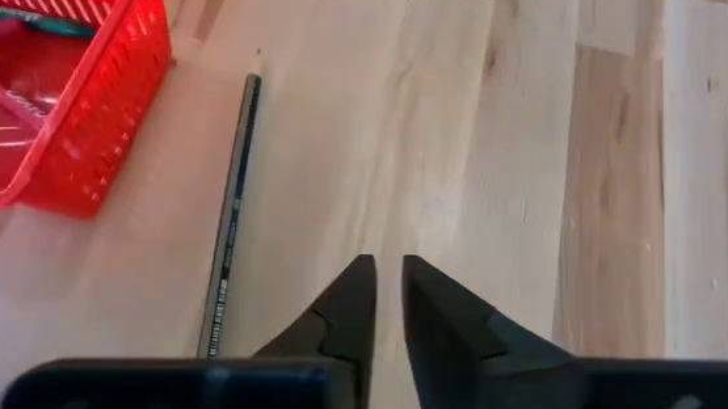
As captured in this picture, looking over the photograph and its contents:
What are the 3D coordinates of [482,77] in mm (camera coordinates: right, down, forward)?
(58, -62, 208)

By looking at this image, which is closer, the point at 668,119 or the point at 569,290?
the point at 569,290

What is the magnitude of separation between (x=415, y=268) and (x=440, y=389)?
30 mm

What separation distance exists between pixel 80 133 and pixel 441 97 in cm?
14.9

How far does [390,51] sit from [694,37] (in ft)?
0.528

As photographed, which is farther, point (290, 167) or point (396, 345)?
point (290, 167)

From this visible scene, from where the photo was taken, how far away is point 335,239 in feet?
0.582

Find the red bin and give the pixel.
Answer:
(53, 95)

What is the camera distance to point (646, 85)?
211mm

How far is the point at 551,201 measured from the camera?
188 millimetres

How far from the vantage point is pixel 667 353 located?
0.553 feet

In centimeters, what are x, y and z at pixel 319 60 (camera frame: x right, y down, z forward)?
(-2.2, -7.0, 20.7)

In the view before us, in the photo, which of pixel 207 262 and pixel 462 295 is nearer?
pixel 462 295

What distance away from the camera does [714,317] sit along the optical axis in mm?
174

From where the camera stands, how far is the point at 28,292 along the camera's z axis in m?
0.163

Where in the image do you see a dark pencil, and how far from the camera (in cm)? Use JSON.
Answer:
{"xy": [228, 219], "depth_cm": 17.8}

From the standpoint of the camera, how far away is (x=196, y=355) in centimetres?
16.0

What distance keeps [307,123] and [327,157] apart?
0.064 ft

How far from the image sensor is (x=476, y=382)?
0.193 feet
